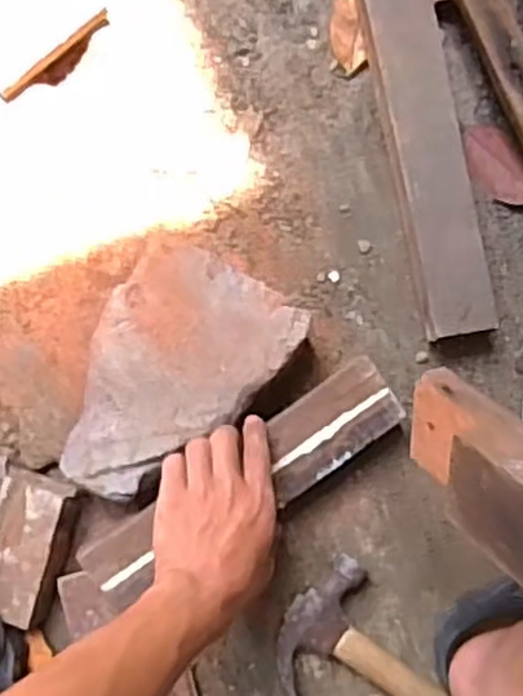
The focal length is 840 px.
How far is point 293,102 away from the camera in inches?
29.14

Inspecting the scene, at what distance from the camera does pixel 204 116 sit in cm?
74.1

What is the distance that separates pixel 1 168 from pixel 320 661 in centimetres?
48.5

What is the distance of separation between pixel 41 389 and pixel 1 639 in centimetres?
20.2

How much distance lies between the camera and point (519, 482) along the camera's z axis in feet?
1.300

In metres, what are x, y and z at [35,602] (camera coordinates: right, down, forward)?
(-0.178, 0.204, 0.671)

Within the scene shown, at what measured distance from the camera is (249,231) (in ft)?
2.416

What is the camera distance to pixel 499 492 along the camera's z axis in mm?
410

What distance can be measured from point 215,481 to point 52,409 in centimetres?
18.2

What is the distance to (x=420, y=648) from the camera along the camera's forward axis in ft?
2.254

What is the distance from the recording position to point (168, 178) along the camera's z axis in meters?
0.736

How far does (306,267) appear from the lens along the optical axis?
725 mm

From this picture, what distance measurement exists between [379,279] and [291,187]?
0.106 metres

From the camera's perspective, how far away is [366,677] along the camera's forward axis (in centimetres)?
67.1

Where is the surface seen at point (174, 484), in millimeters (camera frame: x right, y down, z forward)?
(-59, 98, 592)

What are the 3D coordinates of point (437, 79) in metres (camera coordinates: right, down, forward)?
(0.143, -0.211, 0.699)

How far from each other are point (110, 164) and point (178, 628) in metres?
0.416
